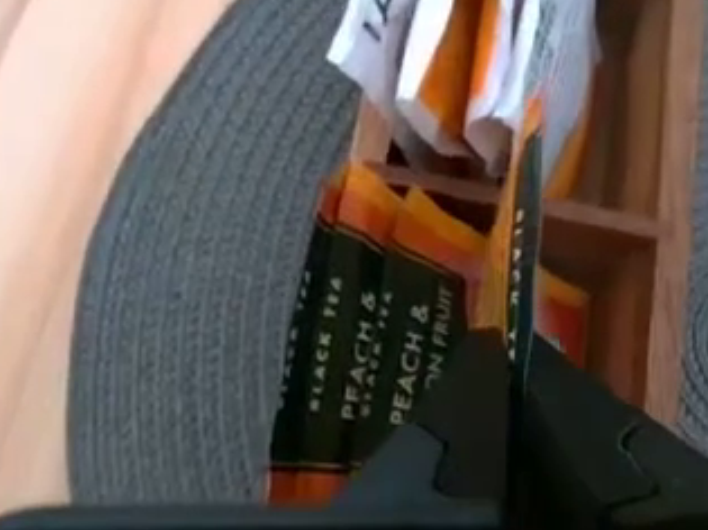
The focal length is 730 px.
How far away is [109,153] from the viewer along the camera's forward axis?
20.7 centimetres

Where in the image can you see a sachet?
(518,257)

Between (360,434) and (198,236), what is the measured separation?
9.2 cm

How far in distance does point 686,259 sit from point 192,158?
0.433ft

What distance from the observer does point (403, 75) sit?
0.425 feet

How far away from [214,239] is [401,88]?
0.291ft

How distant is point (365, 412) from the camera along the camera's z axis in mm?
129

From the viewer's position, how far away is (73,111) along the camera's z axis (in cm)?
20.9

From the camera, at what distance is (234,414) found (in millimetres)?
192

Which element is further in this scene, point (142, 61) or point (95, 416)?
point (142, 61)

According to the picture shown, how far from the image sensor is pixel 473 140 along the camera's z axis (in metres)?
0.136

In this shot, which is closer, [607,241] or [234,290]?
[607,241]

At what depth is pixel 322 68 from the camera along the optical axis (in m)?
0.214

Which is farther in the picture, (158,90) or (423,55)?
(158,90)

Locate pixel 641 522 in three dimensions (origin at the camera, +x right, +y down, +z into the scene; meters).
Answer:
(0.021, 0.019, 0.053)

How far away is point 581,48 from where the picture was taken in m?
0.170

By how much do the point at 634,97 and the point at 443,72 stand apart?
7.2 centimetres

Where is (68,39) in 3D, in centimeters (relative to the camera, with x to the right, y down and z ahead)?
(-8.0, -6.4, 21.4)
